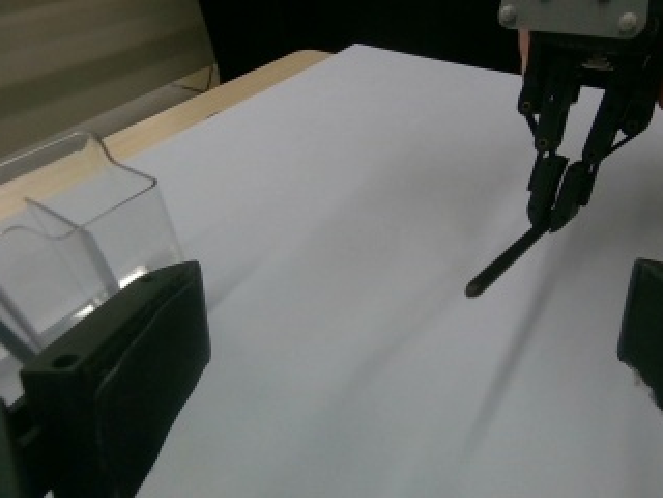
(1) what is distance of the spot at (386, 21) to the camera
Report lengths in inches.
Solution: 45.8in
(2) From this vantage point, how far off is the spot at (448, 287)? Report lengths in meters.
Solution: 0.288m
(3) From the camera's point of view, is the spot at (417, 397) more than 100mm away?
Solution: yep
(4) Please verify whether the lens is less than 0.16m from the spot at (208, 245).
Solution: nope
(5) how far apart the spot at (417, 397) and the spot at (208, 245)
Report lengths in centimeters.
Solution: 18.8cm
